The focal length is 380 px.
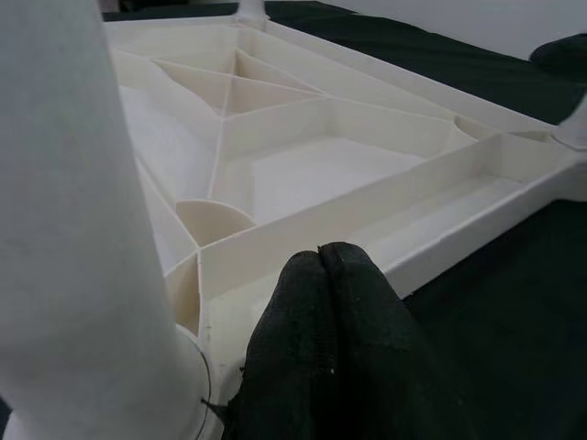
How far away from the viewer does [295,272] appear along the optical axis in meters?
0.080

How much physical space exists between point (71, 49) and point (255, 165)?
7.52 inches

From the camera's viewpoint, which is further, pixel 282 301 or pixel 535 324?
pixel 535 324

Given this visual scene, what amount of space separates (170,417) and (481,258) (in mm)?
179

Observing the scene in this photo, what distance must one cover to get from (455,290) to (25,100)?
185mm

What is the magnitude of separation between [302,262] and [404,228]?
136 millimetres

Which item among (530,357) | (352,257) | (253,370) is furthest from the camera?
(530,357)

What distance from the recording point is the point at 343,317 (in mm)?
66

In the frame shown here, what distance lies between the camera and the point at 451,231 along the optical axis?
0.582ft

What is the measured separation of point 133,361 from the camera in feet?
0.240

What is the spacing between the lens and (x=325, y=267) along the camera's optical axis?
0.081m

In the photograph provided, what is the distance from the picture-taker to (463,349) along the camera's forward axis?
163 millimetres

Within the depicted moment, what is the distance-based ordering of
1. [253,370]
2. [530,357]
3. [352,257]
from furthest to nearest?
[530,357] → [352,257] → [253,370]

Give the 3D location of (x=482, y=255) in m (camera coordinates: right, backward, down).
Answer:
(0.104, -0.207, 0.020)

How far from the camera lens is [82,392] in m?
0.071

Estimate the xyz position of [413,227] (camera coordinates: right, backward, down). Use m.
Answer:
(0.066, -0.208, 0.005)

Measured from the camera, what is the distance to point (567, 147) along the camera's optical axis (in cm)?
24.4

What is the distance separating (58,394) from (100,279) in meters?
0.026

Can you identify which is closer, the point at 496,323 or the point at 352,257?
the point at 352,257

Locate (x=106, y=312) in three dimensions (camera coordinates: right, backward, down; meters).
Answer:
(-0.033, -0.066, 0.016)

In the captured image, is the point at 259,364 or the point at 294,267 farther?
the point at 294,267

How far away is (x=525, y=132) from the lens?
0.862 feet
